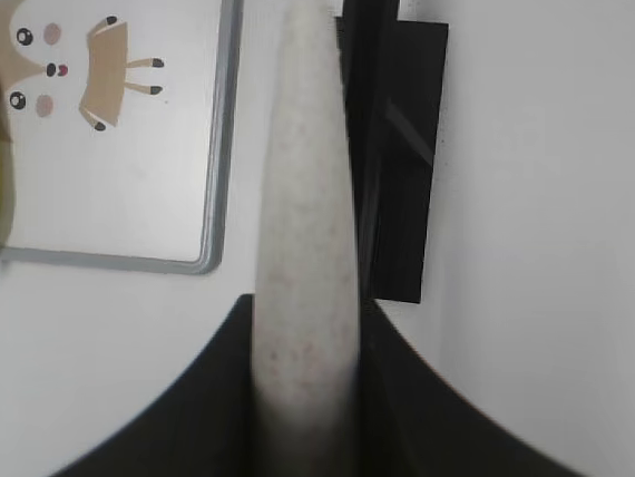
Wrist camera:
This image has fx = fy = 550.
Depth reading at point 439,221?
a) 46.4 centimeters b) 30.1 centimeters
b
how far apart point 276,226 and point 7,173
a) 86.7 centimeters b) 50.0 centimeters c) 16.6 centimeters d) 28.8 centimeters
d
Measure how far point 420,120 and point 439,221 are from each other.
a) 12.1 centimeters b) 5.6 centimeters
b
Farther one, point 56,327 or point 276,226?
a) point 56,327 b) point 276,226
a
